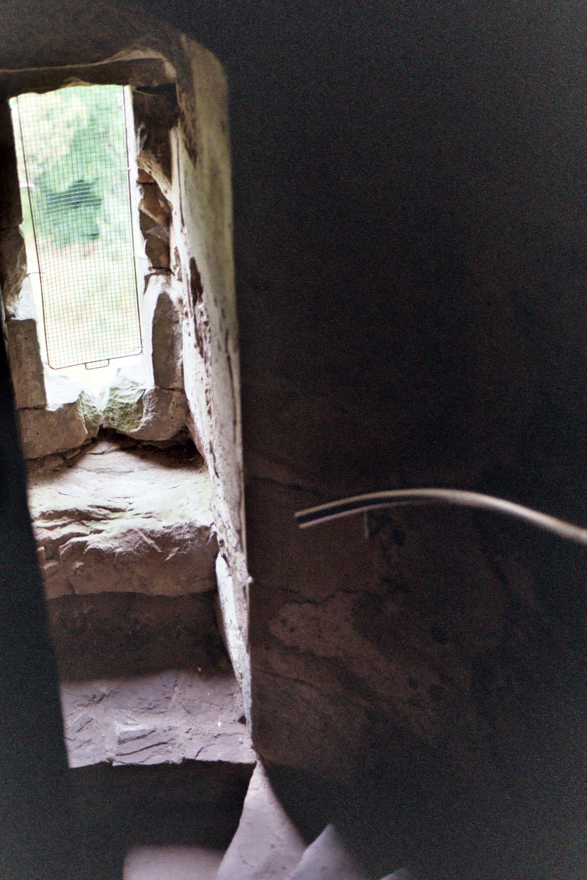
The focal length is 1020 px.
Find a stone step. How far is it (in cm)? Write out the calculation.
Location: (157, 719)
Opposite edges: (63, 721), (243, 719)
Span in the image = √((243 − 63)² + (721 − 719)²) = 180 px
Real span ≈ 42.4 cm
Distance = focal length × real span / span in the image = 1020 × 42.4 / 180 = 240.3 cm
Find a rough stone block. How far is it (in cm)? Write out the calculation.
Location: (124, 529)
Opposite edges: (31, 515), (215, 539)
Span in the image = √((215 − 31)² + (539 − 515)²) = 186 px
Real span ≈ 45.6 cm
Distance = focal length × real span / span in the image = 1020 × 45.6 / 186 = 250.1 cm
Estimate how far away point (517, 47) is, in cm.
168.5
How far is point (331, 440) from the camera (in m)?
1.918
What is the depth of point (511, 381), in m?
1.829
